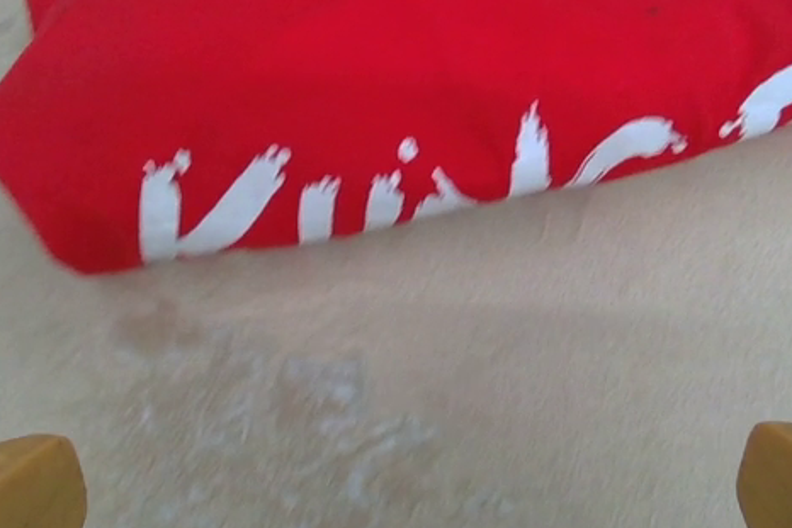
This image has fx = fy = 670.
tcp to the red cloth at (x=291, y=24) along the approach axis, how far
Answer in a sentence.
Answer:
The approach-axis offset between the TCP and the red cloth is 0.114 m.
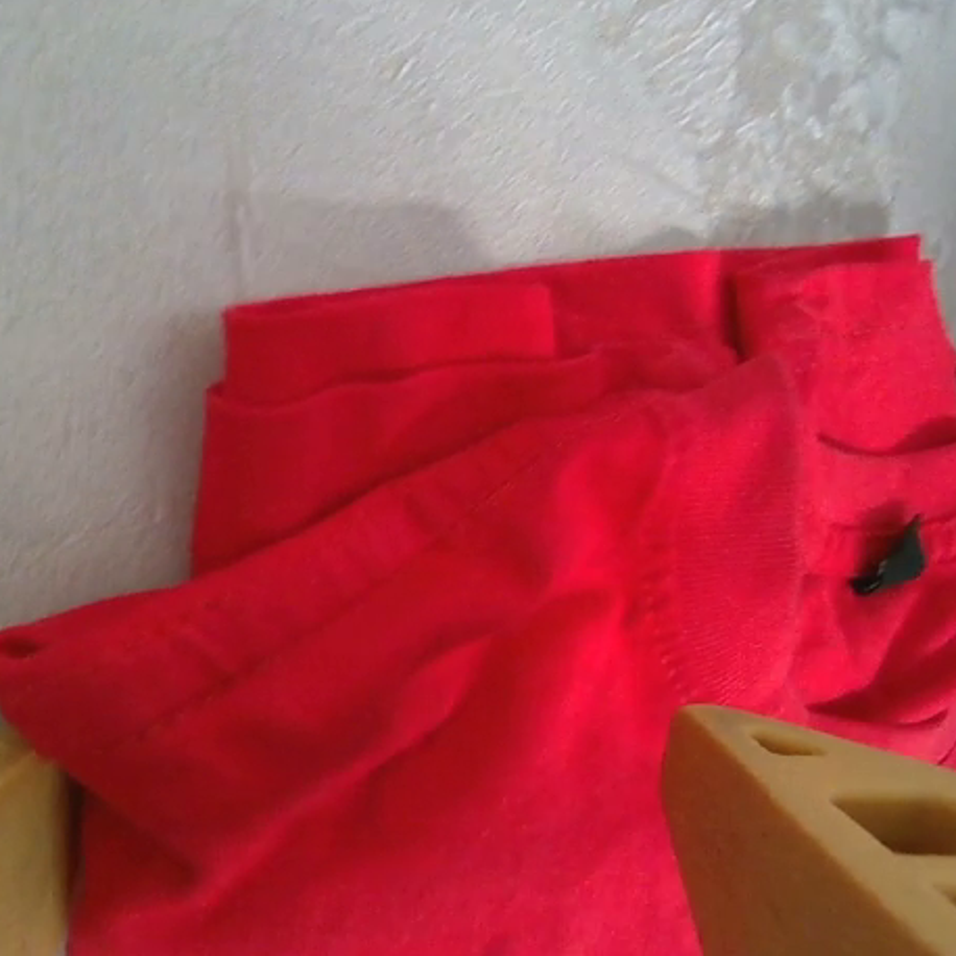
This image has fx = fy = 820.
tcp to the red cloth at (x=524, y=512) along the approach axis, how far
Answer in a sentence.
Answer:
The approach-axis offset between the TCP and the red cloth is 0.023 m.
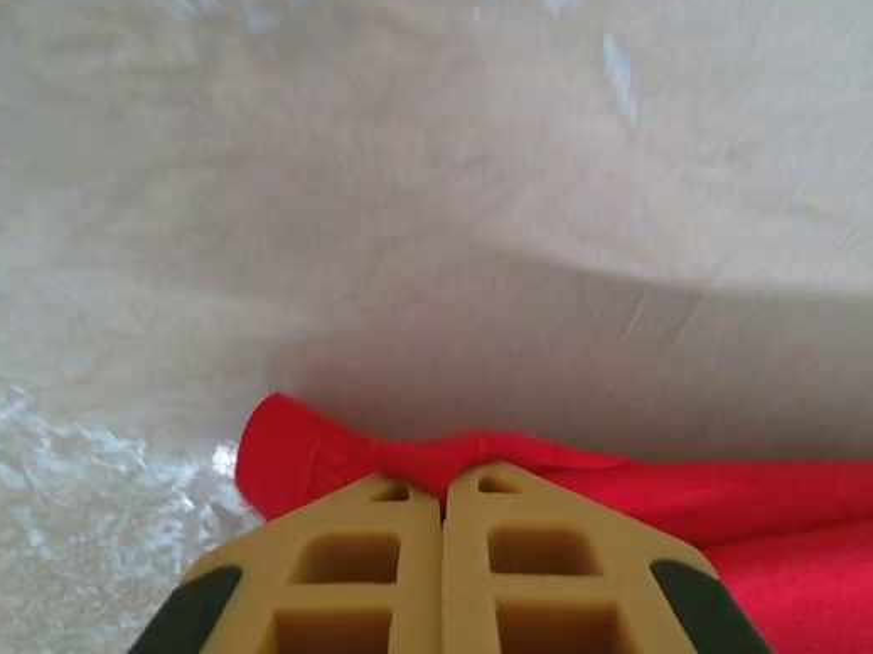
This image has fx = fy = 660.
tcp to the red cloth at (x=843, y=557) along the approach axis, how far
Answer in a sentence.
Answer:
The approach-axis offset between the TCP and the red cloth is 0.015 m.
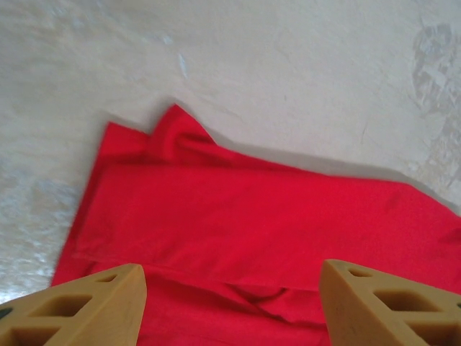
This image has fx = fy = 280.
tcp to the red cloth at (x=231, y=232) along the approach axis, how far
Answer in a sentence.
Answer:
The approach-axis offset between the TCP and the red cloth is 0.081 m.
